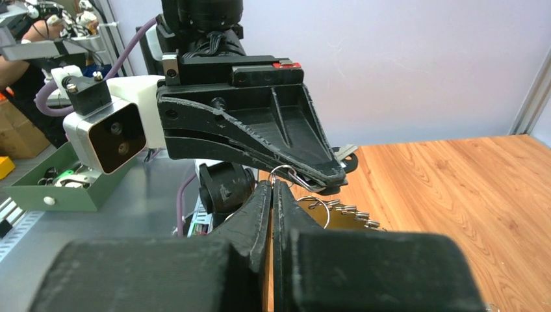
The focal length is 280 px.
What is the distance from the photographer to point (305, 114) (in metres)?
0.195

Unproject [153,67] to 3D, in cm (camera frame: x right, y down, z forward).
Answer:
(-21.9, -15.9, 50.7)

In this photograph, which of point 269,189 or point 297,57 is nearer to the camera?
point 269,189

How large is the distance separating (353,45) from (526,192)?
468mm

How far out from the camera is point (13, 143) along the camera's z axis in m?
2.195

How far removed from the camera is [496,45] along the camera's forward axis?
64.3 cm

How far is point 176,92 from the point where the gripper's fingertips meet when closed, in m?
0.083

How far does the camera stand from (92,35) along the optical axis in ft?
2.057

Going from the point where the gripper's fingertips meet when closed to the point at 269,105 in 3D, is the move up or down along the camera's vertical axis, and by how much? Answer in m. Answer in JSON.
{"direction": "up", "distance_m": 0.053}

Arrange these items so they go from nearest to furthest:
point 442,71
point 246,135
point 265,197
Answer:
point 265,197, point 246,135, point 442,71

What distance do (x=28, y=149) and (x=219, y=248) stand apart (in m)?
2.956

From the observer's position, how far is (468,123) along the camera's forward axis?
750 millimetres

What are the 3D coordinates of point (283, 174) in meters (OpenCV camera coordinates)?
(0.007, 0.012, 0.171)

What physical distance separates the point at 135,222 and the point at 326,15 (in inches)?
23.39

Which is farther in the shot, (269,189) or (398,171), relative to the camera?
(398,171)

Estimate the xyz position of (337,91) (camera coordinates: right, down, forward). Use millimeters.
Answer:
(163, -158, 700)

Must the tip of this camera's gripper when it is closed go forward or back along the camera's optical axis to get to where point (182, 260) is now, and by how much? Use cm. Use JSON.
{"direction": "back", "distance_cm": 11.7}

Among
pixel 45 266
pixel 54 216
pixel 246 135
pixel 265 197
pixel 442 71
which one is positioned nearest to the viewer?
pixel 265 197

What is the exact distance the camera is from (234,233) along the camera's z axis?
78mm

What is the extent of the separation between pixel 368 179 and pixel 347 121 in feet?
0.619

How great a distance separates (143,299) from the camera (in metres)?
0.030

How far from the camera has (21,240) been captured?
540 millimetres

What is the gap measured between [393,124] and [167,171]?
23.81 inches

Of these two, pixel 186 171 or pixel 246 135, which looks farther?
pixel 186 171

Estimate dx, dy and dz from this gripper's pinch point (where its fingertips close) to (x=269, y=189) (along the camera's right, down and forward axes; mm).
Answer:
(4, -2, -22)

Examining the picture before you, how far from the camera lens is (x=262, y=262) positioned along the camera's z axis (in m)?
0.063

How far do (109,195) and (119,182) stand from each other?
1.82 inches
